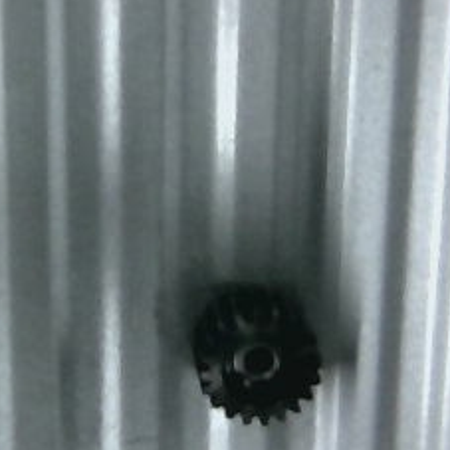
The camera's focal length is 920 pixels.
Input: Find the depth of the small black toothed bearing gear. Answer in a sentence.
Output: That's 15.8 cm.
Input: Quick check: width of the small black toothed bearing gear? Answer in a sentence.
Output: That'd be about 2.1 cm.
